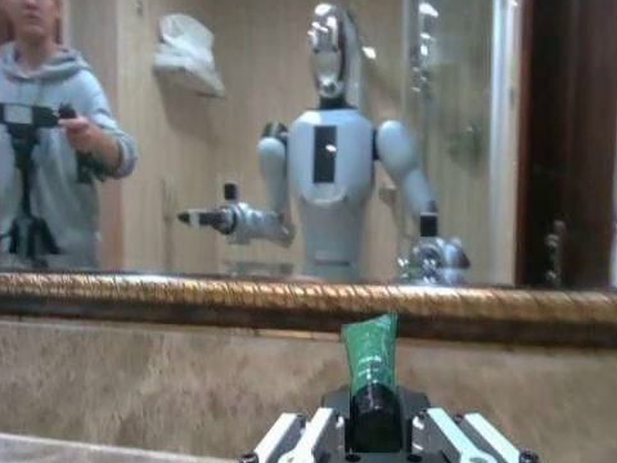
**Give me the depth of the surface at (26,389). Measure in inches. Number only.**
24.1

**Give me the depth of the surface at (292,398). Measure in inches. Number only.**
20.0

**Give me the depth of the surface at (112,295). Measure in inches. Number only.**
22.0

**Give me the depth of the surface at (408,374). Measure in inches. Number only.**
18.5

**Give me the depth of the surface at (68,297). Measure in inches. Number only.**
22.8

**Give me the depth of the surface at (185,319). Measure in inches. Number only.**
21.5

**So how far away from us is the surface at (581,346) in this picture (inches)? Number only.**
16.5

